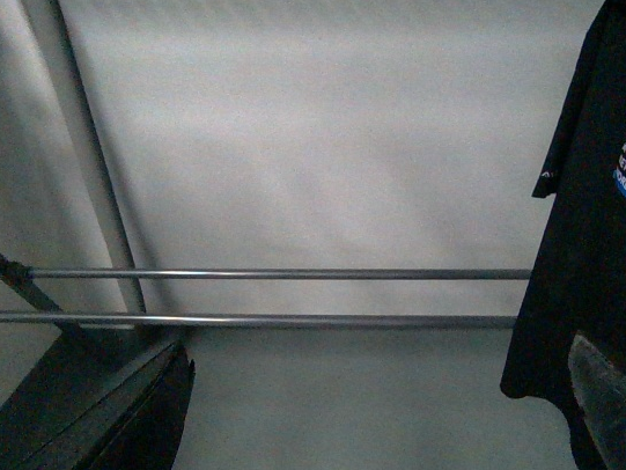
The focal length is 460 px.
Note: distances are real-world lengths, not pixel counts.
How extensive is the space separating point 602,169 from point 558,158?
66mm

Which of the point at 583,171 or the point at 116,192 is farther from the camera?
the point at 116,192

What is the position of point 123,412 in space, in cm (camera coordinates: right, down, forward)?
(-3.2, 3.0, 7.7)

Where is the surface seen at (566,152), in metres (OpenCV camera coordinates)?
(0.404, -0.132, 0.717)

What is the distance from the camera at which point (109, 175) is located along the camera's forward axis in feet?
4.516

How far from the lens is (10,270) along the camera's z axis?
1159 mm

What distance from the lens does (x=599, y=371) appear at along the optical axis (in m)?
0.086

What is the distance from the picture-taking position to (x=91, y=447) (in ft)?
0.230

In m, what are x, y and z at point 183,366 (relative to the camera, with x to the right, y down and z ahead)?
(-0.028, 0.028, 0.099)

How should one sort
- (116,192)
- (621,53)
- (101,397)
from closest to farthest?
(101,397), (621,53), (116,192)

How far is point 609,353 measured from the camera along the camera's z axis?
0.086 m

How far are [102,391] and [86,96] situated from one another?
1.384 meters

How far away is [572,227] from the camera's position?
2.456ft

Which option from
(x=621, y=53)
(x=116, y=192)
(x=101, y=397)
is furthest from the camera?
(x=116, y=192)

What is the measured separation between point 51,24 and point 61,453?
4.470 feet

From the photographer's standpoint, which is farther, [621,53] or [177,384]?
[621,53]

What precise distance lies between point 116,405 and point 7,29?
133.9cm

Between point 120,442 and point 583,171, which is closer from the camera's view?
point 120,442

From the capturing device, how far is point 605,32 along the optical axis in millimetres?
626

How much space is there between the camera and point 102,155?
1.347 metres

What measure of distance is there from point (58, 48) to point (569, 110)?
1.175 meters

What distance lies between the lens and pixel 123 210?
1.417 meters

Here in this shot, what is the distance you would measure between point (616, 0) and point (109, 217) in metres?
1.321
